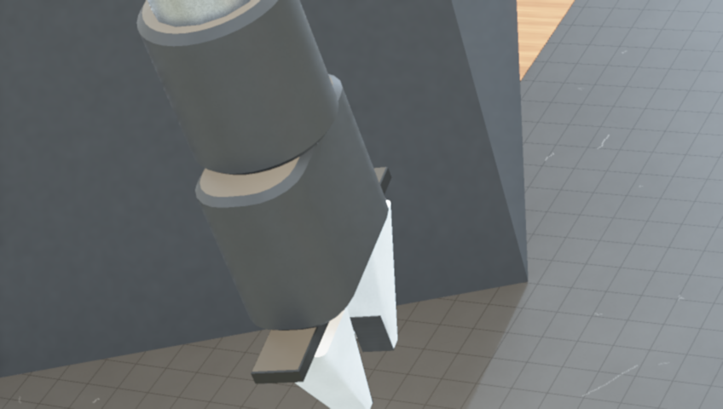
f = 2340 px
> For pixel 181,135 and pixel 154,33, which is farther from the camera?
Pixel 181,135.
> So how far away from us is pixel 363,221 in this picture? Give it in millimeters. Roughly is fine.
845 millimetres.
> What's the range from the camera to pixel 310,377? Give it in millimeters. Roughly is fine.
846 millimetres.
